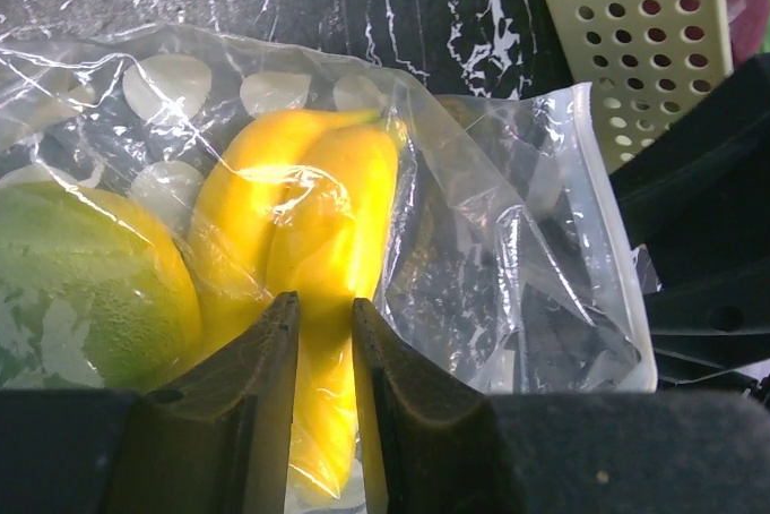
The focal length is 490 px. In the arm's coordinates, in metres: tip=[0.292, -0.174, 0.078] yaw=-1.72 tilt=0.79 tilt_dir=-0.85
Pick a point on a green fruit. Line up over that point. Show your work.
Green fruit: pixel (44, 284)
Where the gripper would land: (322, 305)
Gap right in the image ≈ -0.071 m
Gap up in the image ≈ 0.017 m
Image right, in the arm's axes = (cos(yaw), sin(yaw)) = (cos(-1.72), sin(-1.72)) = (-0.149, -0.989)
Image up, in the arm's axes = (-sin(yaw), cos(yaw)) = (0.989, -0.149)
Move = gap right × image right + gap up × image up = -0.071 × (-0.149, -0.989) + 0.017 × (0.989, -0.149) = (0.027, 0.068) m
Target = tip + move = (0.292, -0.174) + (0.027, 0.068) = (0.319, -0.106) m
Length of the move = √(0.027² + 0.068²) = 0.073 m
Lined up before the move (within 0.02 m)? 0.073 ≥ 0.02, so no
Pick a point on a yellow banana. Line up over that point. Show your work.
Yellow banana: pixel (327, 248)
Where the gripper would land: (322, 305)
Gap right in the image ≈ -0.001 m
Gap up in the image ≈ 0.019 m
Image right, in the arm's axes = (cos(yaw), sin(yaw)) = (cos(-1.72), sin(-1.72)) = (-0.149, -0.989)
Image up, in the arm's axes = (-sin(yaw), cos(yaw)) = (0.989, -0.149)
Move = gap right × image right + gap up × image up = -0.001 × (-0.149, -0.989) + 0.019 × (0.989, -0.149) = (0.019, -0.002) m
Target = tip + move = (0.292, -0.174) + (0.019, -0.002) = (0.311, -0.176) m
Length of the move = √(0.019² + (-0.002)²) = 0.019 m
Lined up before the move (within 0.02 m)? 0.019 < 0.02, so yes
